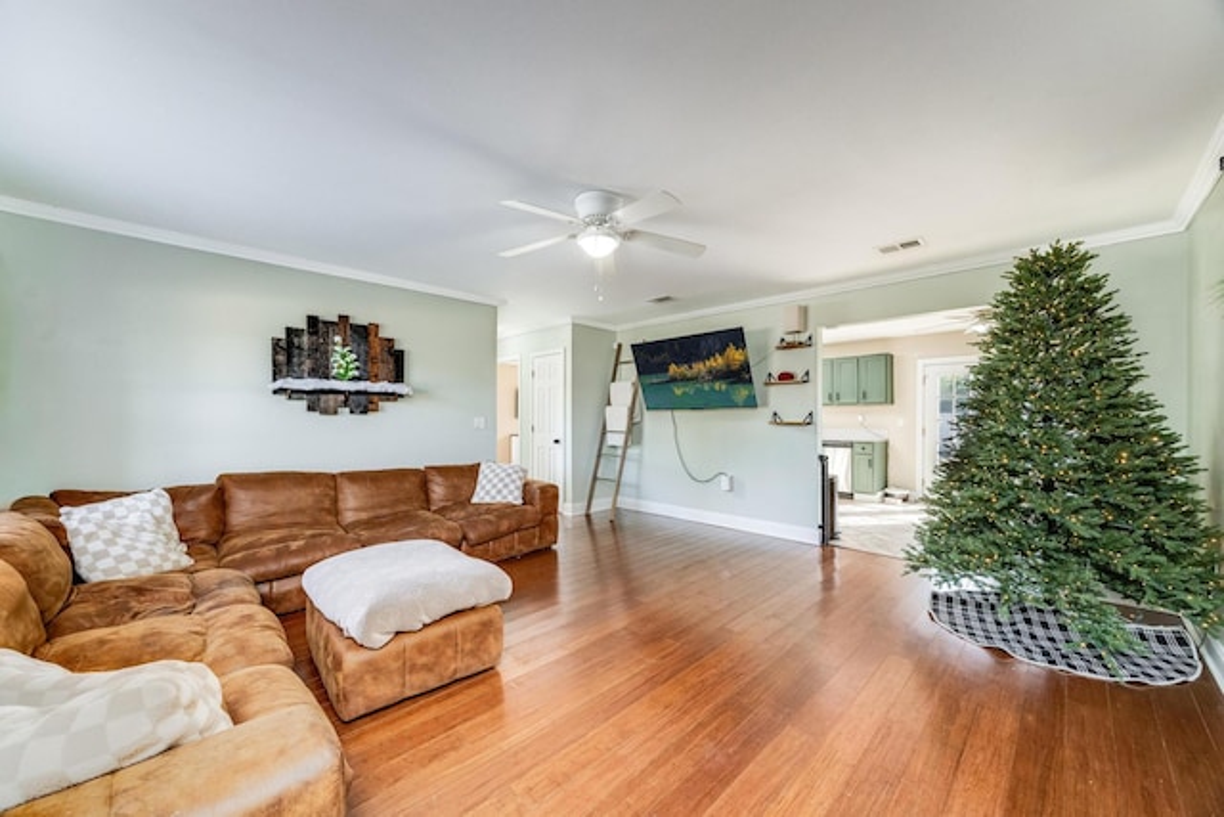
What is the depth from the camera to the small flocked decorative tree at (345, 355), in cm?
406.6
